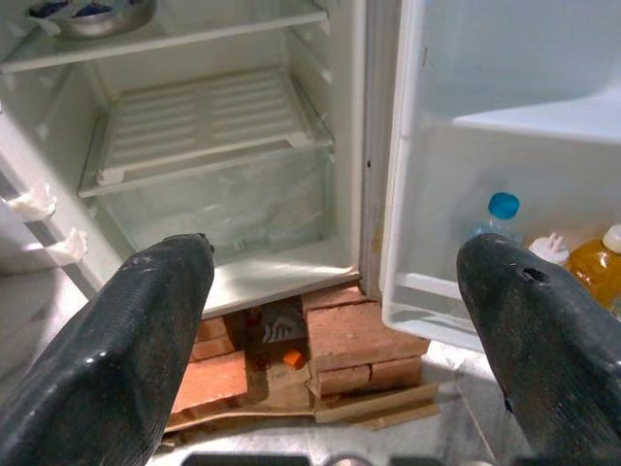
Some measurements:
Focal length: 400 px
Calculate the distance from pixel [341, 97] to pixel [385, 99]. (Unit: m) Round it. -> 0.11 metres.
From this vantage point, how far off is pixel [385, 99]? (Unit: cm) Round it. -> 43 centimetres.
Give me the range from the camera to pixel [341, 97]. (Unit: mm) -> 523 millimetres.
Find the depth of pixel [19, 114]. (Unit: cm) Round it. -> 47 centimetres.
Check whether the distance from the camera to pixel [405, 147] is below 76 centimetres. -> Yes.
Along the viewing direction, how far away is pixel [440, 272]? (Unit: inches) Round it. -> 20 inches.
